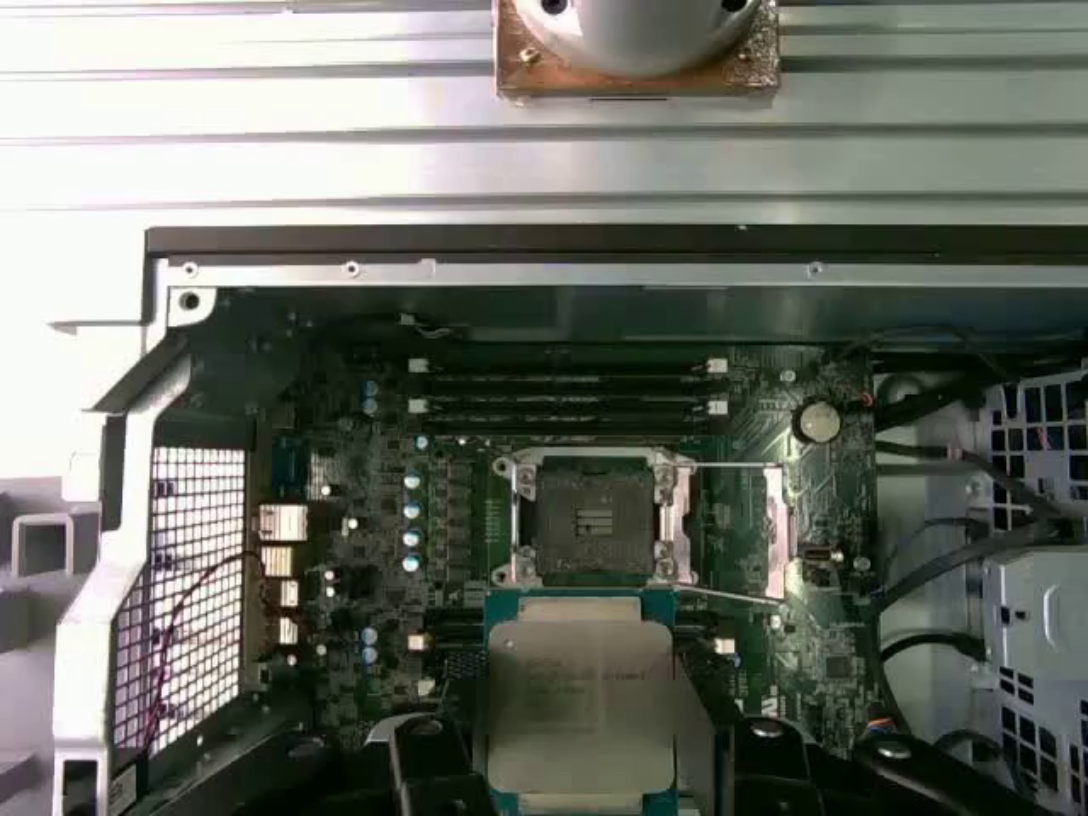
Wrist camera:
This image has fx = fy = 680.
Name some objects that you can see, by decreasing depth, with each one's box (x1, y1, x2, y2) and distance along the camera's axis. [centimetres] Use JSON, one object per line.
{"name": "black RAM slot", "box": [427, 359, 711, 381], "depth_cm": 34.7}
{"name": "black RAM slot", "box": [428, 400, 706, 422], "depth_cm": 34.6}
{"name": "black RAM slot", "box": [423, 420, 712, 439], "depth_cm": 34.5}
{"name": "green computer motherboard", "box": [267, 337, 879, 755], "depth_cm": 34.5}
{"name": "black RAM slot", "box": [425, 405, 706, 425], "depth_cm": 34.5}
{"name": "black RAM slot", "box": [427, 624, 484, 644], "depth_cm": 33.6}
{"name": "black RAM slot", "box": [423, 607, 483, 629], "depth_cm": 33.6}

